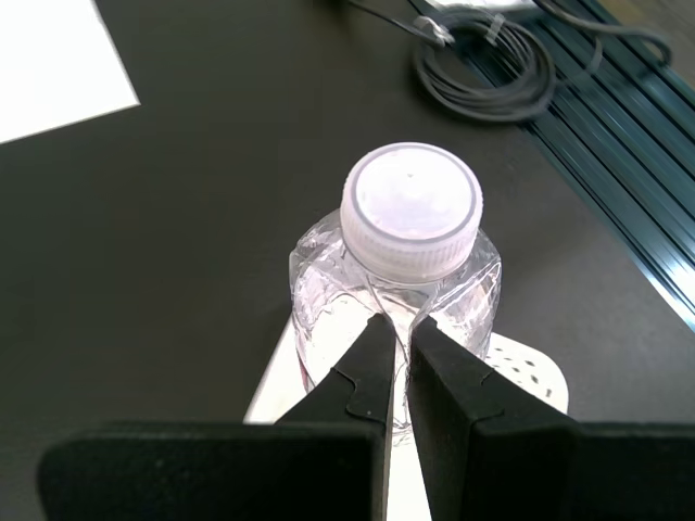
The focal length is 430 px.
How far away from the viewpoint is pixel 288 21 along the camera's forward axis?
0.502 meters

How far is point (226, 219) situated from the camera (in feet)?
1.245

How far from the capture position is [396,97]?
47.0 cm

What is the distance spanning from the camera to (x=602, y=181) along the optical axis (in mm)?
454

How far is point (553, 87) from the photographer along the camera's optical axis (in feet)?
1.528

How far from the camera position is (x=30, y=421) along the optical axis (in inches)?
11.55

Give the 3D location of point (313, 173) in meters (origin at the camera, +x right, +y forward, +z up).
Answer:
(-0.044, 0.413, 0.086)

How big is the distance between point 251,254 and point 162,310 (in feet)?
0.277

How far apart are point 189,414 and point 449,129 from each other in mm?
370

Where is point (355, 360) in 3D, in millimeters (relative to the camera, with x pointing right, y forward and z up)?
(0, 76, -18)

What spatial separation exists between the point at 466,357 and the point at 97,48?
1.746ft

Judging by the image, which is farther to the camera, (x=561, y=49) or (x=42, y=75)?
(x=561, y=49)

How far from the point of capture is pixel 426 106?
0.469 m

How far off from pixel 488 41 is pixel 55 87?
477mm

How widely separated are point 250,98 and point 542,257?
0.337 metres

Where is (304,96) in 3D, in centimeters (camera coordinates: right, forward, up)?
(-5.8, 45.4, 17.8)

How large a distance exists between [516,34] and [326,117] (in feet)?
0.800

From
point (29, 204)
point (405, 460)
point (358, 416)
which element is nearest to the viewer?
point (358, 416)

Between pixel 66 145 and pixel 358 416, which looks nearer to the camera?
pixel 358 416

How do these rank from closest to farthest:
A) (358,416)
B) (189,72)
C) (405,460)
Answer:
(358,416)
(405,460)
(189,72)

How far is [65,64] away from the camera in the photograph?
1.412 feet

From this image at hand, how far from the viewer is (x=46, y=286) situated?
334mm

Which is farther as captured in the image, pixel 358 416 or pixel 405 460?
pixel 405 460
